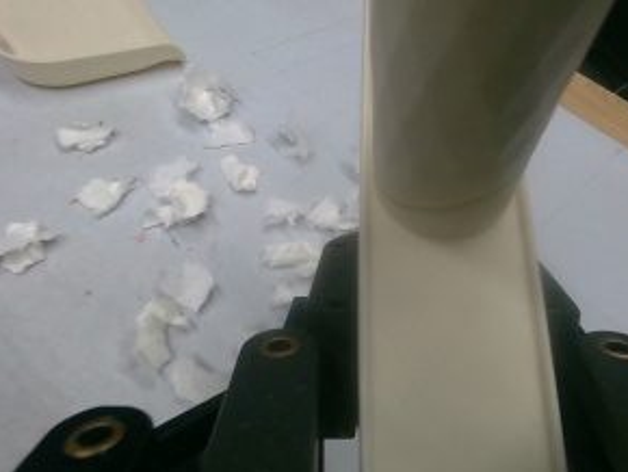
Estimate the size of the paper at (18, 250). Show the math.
True size ≈ 2.5 cm
Endpoints: (5, 267), (40, 224)
Size in pixels = sqrt((40 - 5)^2 + (267 - 224)^2) = 55 px
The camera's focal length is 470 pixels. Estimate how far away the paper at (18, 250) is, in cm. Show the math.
Distance = focal length * true size / size in pixels = 470 * 2.5 / 55 = 21.4 cm
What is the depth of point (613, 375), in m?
0.066
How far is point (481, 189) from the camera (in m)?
0.082
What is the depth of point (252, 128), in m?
0.297
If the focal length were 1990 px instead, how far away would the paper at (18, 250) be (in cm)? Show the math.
Distance = focal length * true size / size in pixels = 1990 * 2.5 / 55 = 90.5 cm
